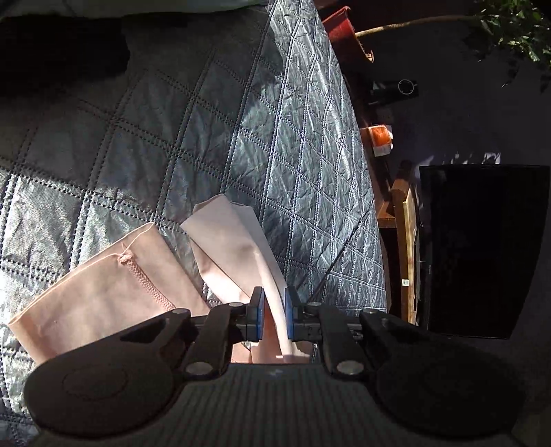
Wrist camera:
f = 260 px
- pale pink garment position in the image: (103,303)
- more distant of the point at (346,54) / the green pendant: not visible
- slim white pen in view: no
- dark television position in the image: (482,248)
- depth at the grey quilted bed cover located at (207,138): 183 mm
